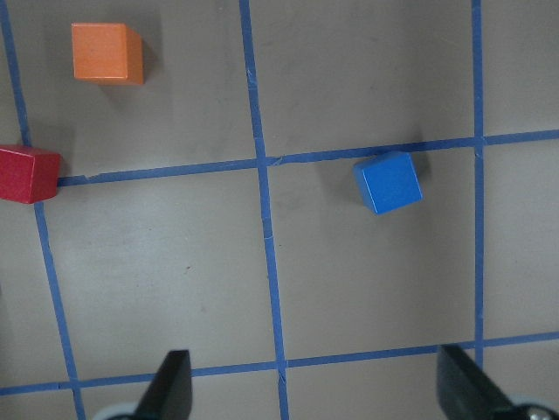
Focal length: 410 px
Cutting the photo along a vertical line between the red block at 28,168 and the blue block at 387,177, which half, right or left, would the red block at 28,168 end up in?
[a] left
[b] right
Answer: a
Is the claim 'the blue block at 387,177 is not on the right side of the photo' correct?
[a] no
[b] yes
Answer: a
